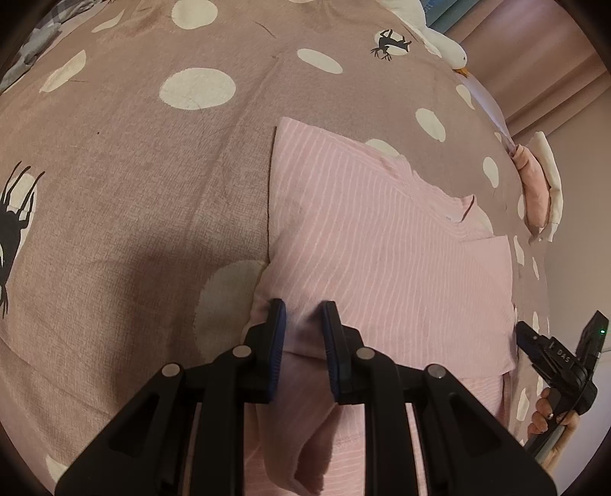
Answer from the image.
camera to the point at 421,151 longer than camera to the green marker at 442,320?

No green marker in view.

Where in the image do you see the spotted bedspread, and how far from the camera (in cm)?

134,172, 11 cm

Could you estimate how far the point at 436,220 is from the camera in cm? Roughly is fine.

21 cm.

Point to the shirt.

381,244

